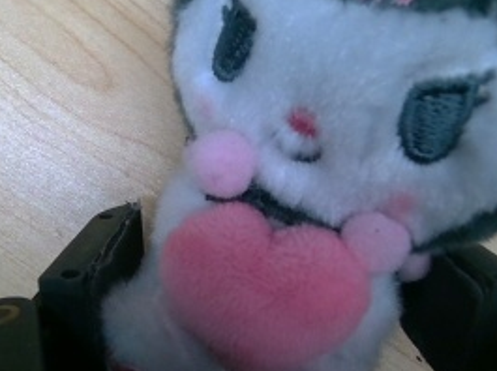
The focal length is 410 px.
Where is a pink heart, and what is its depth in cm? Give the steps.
Location: (263, 285)
Endpoints: (195, 216), (329, 350)
Size in the image = √((329 - 195)² + (350 - 216)²) = 190 px
True size ≈ 2.8 cm
Distance from the camera = focal length · true size / size in the image = 410 · 2.8 / 190 = 6.0 cm
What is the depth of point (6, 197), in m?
0.105
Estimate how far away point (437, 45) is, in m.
0.053
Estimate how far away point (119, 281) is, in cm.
7.6
